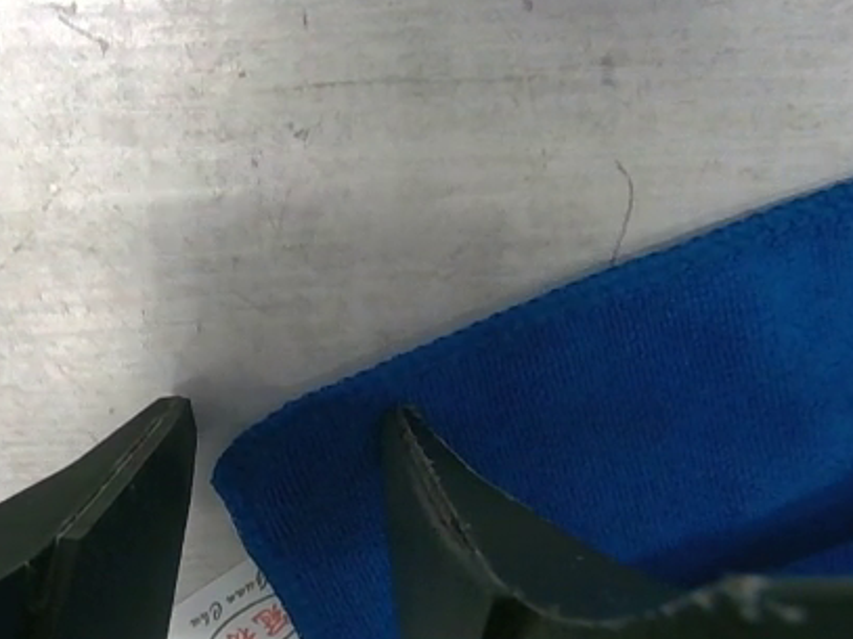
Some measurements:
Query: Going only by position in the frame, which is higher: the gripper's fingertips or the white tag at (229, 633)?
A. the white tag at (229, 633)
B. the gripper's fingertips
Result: B
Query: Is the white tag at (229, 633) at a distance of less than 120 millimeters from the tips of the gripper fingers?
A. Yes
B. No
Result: A
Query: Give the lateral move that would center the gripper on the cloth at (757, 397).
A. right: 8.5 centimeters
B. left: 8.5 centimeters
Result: A
